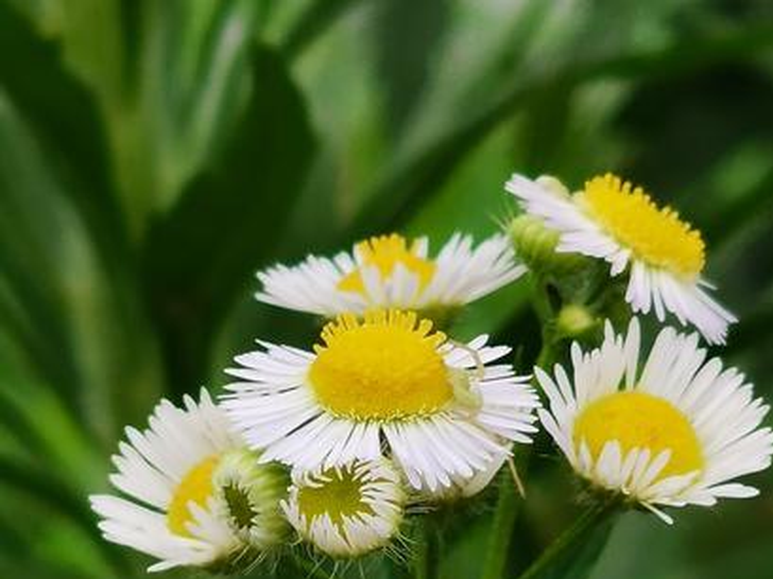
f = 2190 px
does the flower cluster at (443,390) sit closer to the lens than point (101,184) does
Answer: Yes.
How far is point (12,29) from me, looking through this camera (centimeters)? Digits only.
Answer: 16.8
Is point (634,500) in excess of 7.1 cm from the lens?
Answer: Yes.
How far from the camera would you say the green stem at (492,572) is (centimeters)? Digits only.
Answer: 12.5
